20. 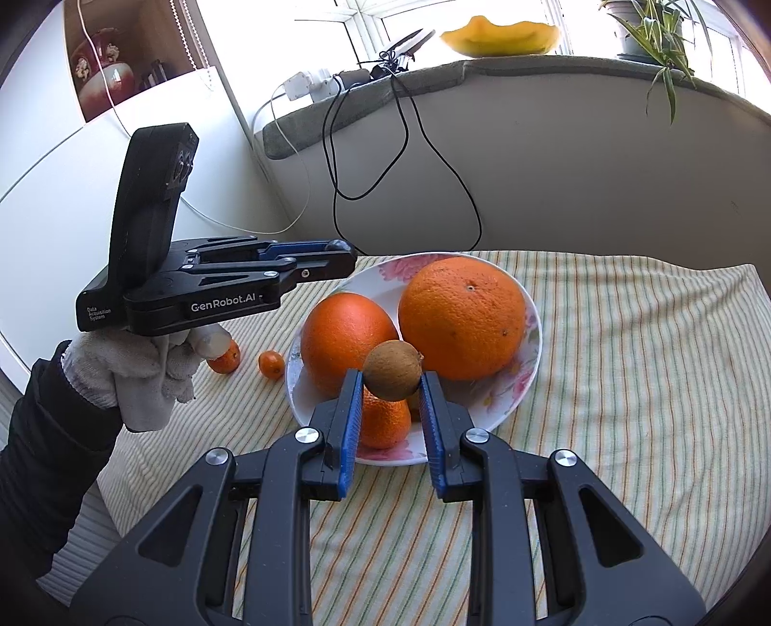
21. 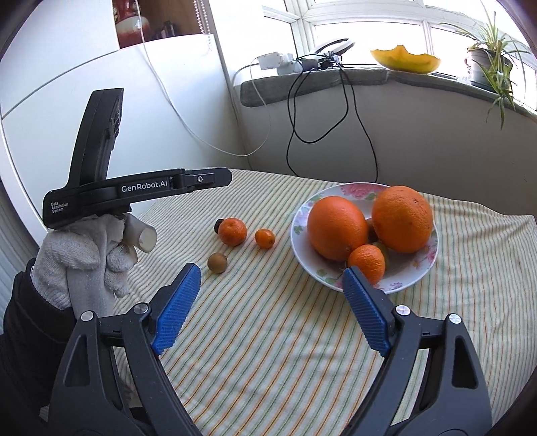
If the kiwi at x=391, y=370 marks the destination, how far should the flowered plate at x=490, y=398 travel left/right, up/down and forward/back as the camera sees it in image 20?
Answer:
5.6 cm to the left, 2.6 cm up, 3.7 cm back.
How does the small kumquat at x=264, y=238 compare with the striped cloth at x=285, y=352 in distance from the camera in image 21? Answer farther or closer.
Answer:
Farther.
